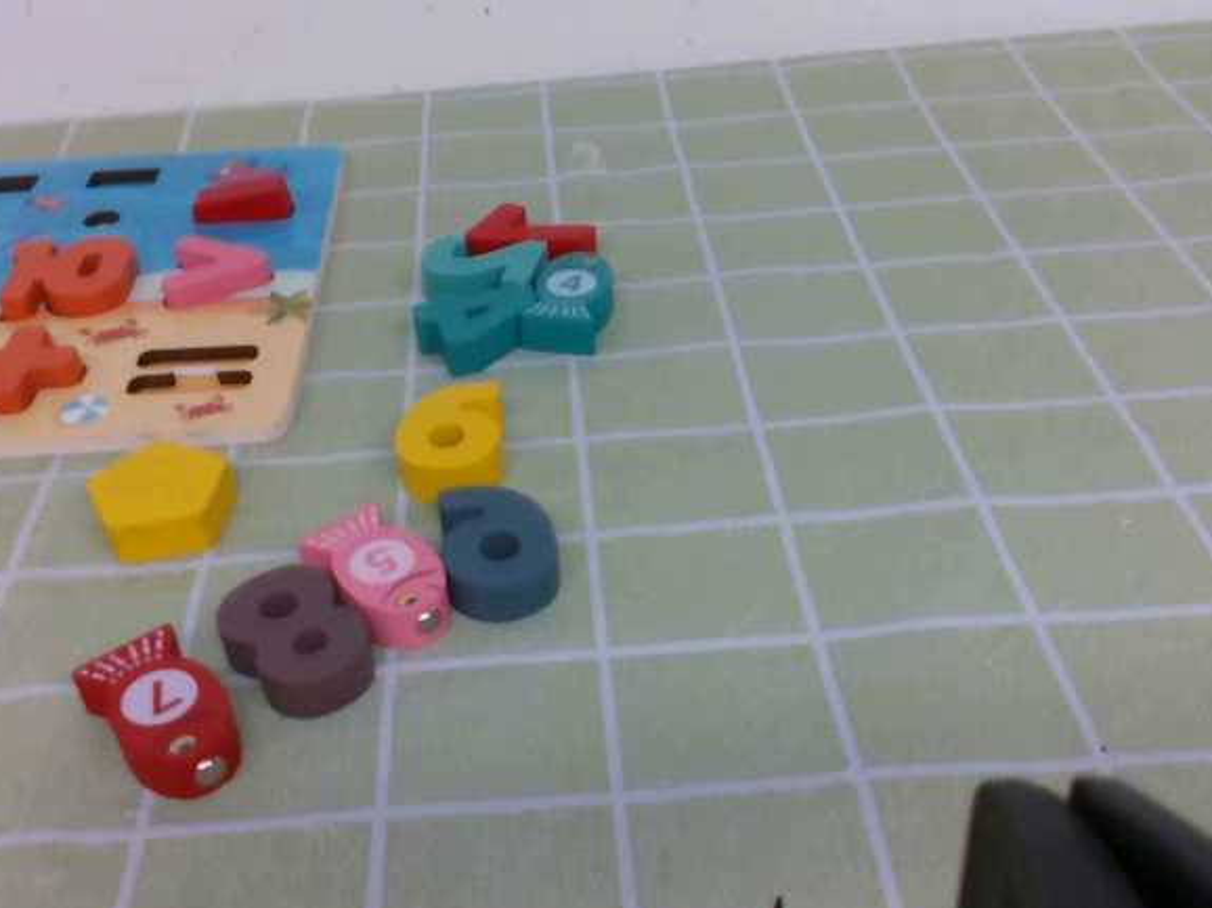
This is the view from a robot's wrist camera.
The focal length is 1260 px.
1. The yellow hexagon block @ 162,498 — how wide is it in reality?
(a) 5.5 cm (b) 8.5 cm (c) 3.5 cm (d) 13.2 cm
(c) 3.5 cm
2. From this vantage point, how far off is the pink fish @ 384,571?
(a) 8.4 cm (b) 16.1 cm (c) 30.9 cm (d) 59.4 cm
(c) 30.9 cm
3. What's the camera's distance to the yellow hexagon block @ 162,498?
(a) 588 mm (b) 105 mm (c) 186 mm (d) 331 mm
(d) 331 mm
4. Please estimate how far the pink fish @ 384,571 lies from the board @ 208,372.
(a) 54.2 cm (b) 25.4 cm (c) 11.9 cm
(c) 11.9 cm
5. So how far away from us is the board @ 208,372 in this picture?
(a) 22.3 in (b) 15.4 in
(b) 15.4 in
